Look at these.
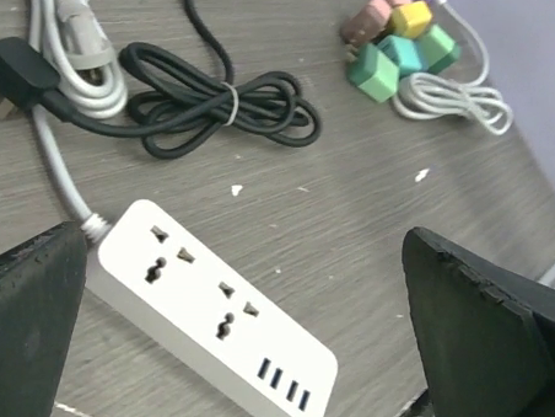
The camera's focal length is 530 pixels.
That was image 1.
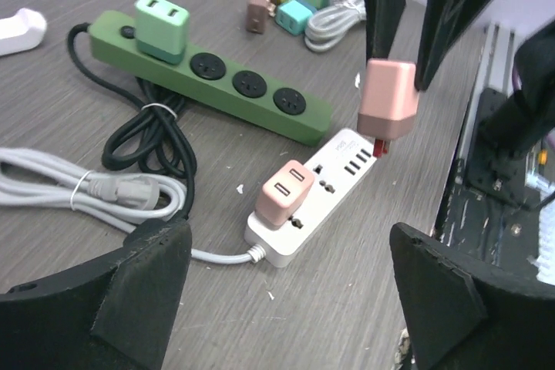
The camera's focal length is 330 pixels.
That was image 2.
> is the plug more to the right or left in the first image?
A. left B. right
A
